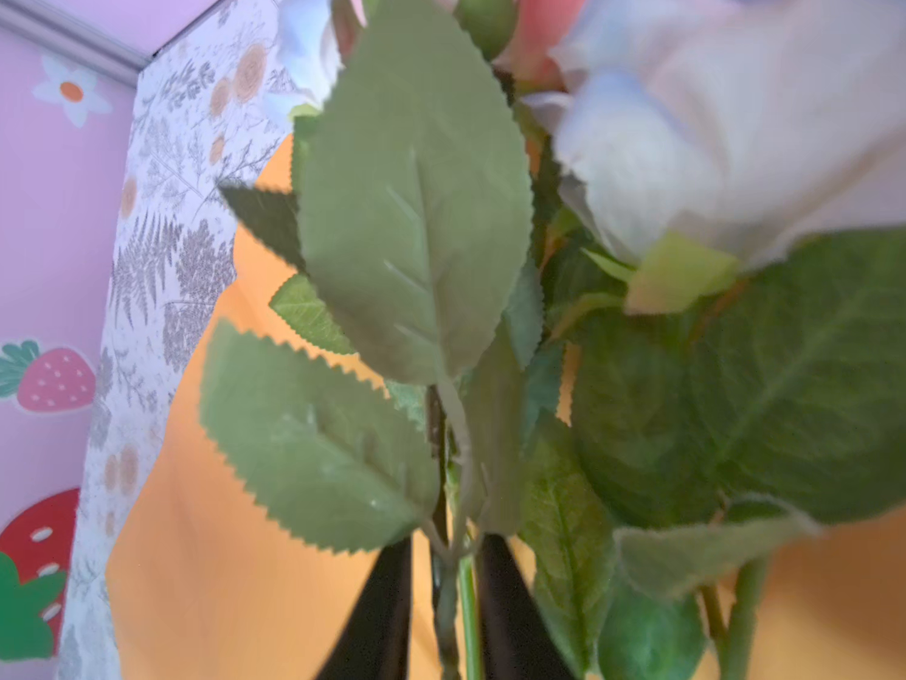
If the image were flipped top to bottom before planning, on which side, left or right, would the thicker stem seen at (741, 631) appear?
right
In the camera image, which side of the thicker stem seen at (741, 631), right or left, is the one nearer the gripper?
left
Imagine walking toward the camera from a point far beyond both objects along its line of sight. Which would you reach first, the bouquet seen at (741, 140) or the thicker stem seen at (741, 631)?
the thicker stem
Swiping the bouquet seen at (741, 140) toward the gripper: right or left, from the camera's view?
left
If both were the same real size, which would look bigger in the photo: the thicker stem seen at (741, 631) or the bouquet seen at (741, 140)?
the bouquet
